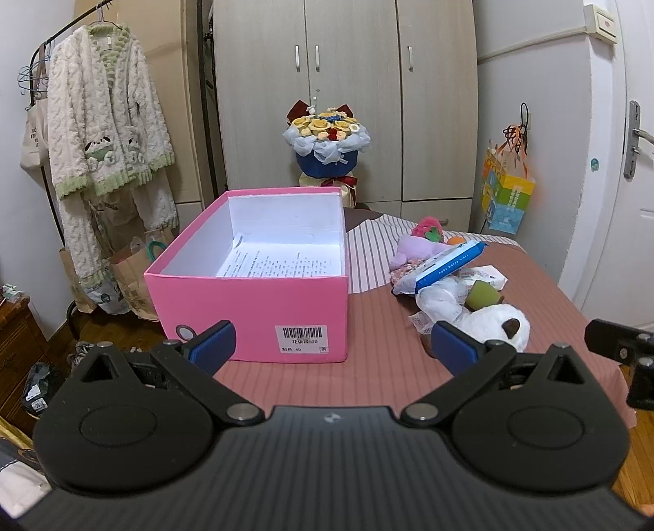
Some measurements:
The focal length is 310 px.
1. How much distance separates the camera from pixel <415, 73>? Roughly is fine. Use a full sentence.
In camera coordinates, pixel <415, 73> has a depth of 101 cm.
2. Distance, the open pink box at <254, 302> to pixel <186, 150>? Roughly is fine. Use a full sentence.
The distance separating the open pink box at <254, 302> and pixel <186, 150> is roughly 118 cm.
3. How far back from the lens is the open pink box at <254, 302>? Roughly is fine. Use a full sentence.
The distance between the lens and the open pink box at <254, 302> is 27 cm.
4. please estimate depth for pixel <105, 428>
Roughly is fine. Use a full sentence.
The camera is separated from pixel <105, 428> by 4 cm.
5. Find the distance between pixel <269, 152> and the camera. Roughly is fine. Use a full sentence.
The depth of pixel <269, 152> is 113 cm.
6. Which is closer to where the photo was taken from, pixel <502, 382> or pixel <508, 248>? Use a full sentence.
Out of pixel <502, 382> and pixel <508, 248>, closest to the camera is pixel <502, 382>.
7. Give me the direct distance from pixel <269, 152> to pixel <460, 310>. Roughly is fine. Use a full sentence.
The vector from pixel <269, 152> to pixel <460, 310> has a length of 99 cm.
